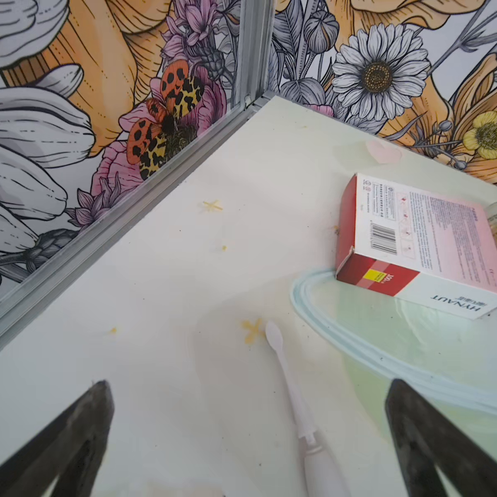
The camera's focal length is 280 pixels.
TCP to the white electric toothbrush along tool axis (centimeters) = 3.4
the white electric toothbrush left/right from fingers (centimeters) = 4.8 right
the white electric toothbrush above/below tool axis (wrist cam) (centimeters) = 12.6 down
